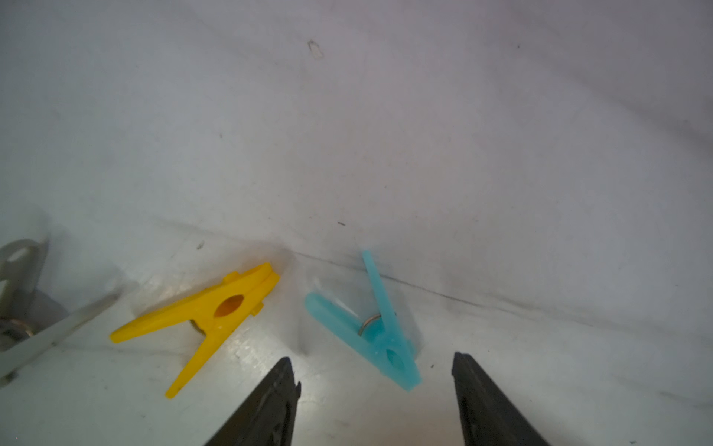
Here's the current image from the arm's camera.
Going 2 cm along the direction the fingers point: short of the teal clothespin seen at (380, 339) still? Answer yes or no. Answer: no
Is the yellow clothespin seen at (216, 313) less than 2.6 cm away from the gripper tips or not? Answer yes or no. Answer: no
